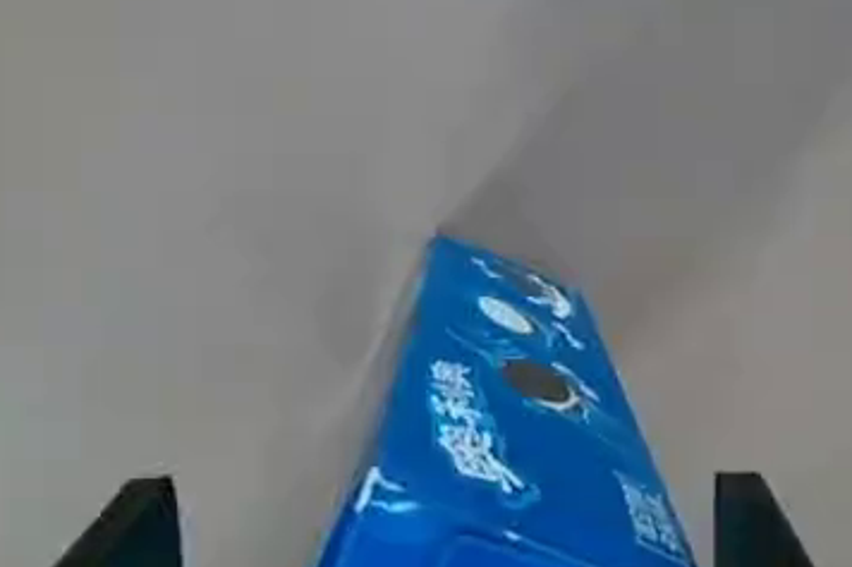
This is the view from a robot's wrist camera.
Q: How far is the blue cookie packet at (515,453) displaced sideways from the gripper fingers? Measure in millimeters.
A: Right 10 mm.
